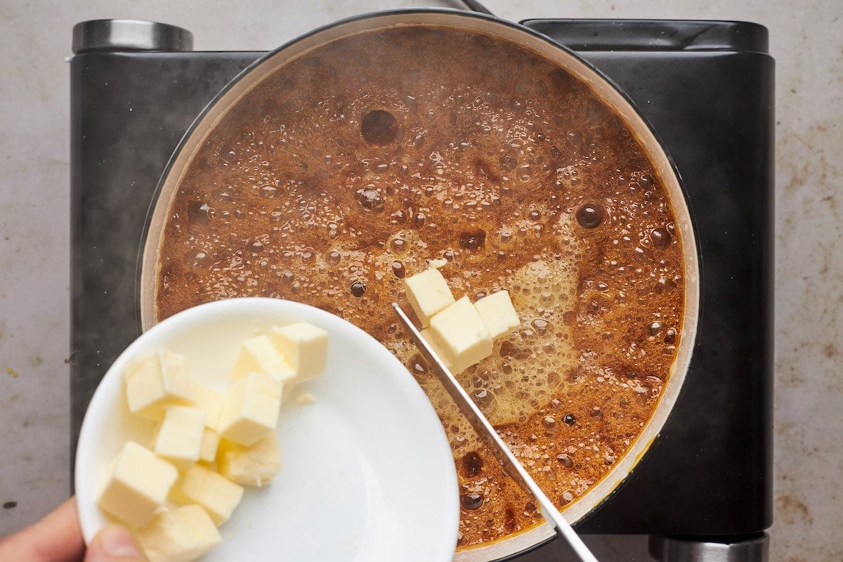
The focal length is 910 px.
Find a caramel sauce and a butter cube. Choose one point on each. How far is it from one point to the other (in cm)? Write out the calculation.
Caramel sauce: pixel (468, 204), depth ≈ 36.9 cm
Butter cube: pixel (136, 485), depth ≈ 30.5 cm
Offset in the image plane ≈ 15.2 cm
Depth offset = 36.9 − 30.5 = 6.4 cm
Total distance = √(offset in the image plane² + depth offset²) = √(15.2² + 6.4²) = 16.5 cm
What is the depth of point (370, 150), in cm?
36.7
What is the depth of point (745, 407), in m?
0.403
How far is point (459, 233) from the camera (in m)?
0.368
